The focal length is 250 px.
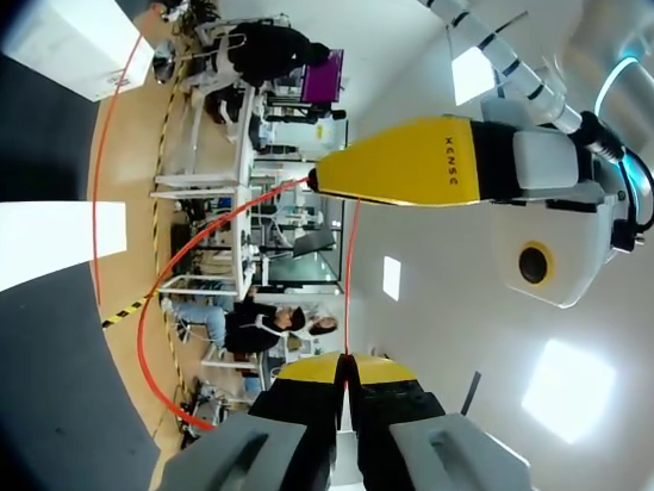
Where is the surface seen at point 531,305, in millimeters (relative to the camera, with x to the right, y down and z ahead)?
(1368, 412, 1242)

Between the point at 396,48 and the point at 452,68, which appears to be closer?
the point at 452,68

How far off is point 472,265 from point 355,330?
3.528m

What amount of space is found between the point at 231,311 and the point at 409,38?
3.765 m

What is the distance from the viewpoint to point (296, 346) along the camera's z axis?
175.04 inches

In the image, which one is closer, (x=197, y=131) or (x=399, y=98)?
(x=197, y=131)

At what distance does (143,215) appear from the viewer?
1.443m

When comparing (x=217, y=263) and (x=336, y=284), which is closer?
(x=217, y=263)

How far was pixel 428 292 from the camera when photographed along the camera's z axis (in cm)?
267.5

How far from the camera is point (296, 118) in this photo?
2931 millimetres

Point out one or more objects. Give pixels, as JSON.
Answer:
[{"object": "strap", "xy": [187, 247]}]

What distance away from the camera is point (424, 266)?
277.9 centimetres

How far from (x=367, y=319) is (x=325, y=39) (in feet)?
15.687

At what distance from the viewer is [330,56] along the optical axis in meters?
1.900

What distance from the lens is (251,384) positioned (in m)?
4.410

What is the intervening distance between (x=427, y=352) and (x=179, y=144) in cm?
338.5

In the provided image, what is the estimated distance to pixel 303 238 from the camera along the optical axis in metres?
2.247

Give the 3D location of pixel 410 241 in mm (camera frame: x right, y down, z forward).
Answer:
(1091, -55, 3177)
